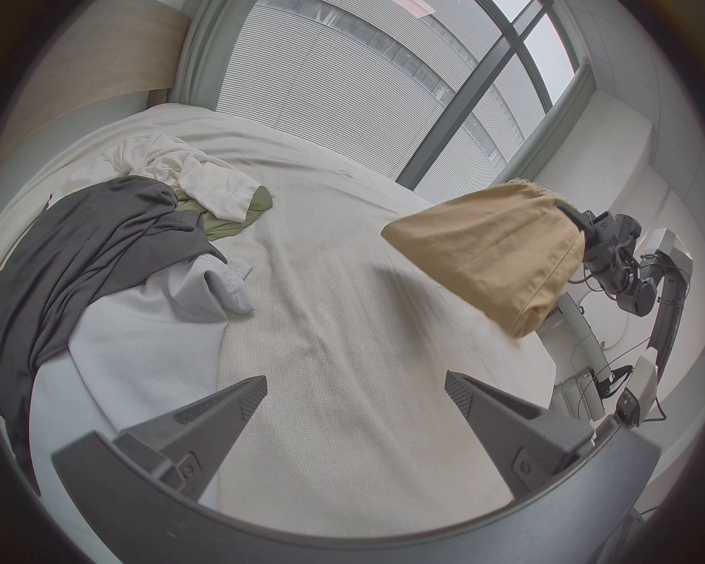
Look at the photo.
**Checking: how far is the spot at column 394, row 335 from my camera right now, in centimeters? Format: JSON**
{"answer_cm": 25.7}

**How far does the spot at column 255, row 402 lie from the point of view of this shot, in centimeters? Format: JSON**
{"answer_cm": 7.8}

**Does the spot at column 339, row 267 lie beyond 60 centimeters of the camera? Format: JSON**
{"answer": false}

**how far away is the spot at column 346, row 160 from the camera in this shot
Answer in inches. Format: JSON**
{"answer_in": 35.9}

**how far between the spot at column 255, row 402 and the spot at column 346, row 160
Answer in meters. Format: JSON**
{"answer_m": 1.096}

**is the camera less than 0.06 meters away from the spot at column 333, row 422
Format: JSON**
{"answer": false}

